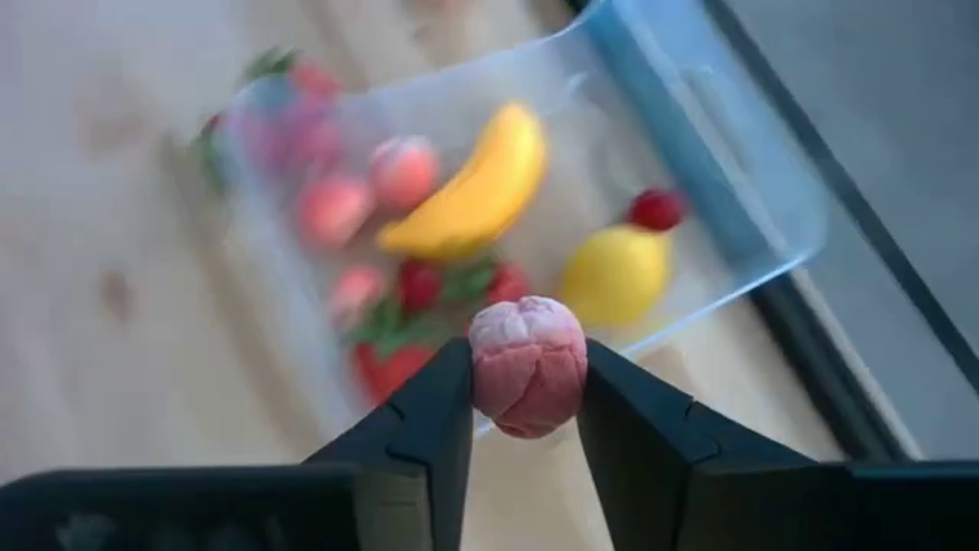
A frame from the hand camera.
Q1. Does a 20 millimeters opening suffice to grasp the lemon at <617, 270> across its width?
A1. No.

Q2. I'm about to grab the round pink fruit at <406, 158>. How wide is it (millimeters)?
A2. 31

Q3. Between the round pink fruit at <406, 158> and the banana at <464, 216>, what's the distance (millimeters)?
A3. 37

